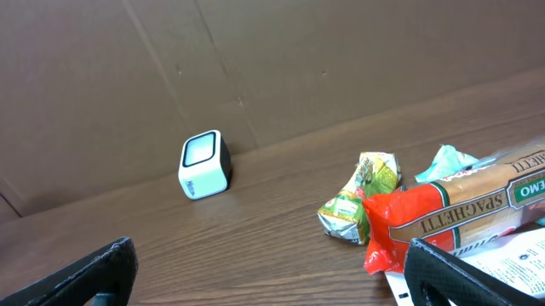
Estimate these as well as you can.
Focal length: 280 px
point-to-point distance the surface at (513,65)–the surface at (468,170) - 45.3cm.
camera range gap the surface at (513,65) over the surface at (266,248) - 15.9cm.
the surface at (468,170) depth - 22.9cm.
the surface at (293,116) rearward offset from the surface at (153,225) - 10.5cm.
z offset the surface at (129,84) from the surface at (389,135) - 14.5cm.
